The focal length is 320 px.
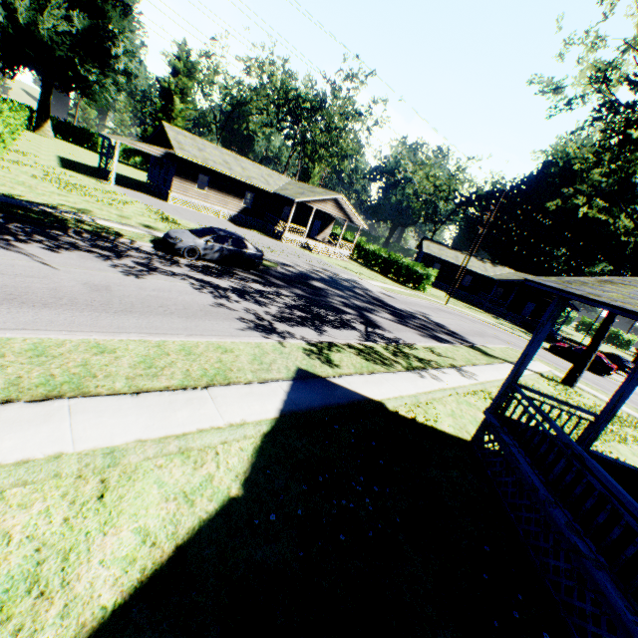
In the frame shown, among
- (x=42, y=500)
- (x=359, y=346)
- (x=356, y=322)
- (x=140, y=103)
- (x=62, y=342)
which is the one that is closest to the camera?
(x=42, y=500)

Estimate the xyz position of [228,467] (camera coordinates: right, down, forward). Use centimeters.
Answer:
(-145, 238, 513)

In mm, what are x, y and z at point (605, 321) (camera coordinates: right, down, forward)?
(16326, 142, 18172)

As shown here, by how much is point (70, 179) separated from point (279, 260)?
1621 cm

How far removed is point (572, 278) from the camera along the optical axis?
25.0 feet

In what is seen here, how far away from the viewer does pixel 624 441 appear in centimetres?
1359

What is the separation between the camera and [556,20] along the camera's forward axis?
59.9 feet

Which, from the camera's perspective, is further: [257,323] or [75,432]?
[257,323]

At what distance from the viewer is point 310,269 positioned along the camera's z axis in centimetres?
2438

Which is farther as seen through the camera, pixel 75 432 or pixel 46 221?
pixel 46 221

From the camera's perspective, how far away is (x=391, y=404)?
352 inches

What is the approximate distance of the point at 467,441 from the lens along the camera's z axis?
870 cm

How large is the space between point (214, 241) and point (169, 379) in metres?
10.6

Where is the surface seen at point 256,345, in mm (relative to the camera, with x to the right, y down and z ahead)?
(-1801, 763, 9219)

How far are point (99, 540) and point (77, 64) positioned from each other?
59969mm

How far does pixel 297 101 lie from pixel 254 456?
214 ft

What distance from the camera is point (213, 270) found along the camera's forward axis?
15.0 metres

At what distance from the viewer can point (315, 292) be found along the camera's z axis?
1817 cm

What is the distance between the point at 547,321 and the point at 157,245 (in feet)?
50.7

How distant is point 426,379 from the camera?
1162 centimetres

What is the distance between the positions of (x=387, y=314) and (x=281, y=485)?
15.6 m

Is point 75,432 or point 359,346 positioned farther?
point 359,346

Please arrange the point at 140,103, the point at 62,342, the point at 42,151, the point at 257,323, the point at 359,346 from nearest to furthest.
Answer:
the point at 62,342
the point at 257,323
the point at 359,346
the point at 42,151
the point at 140,103
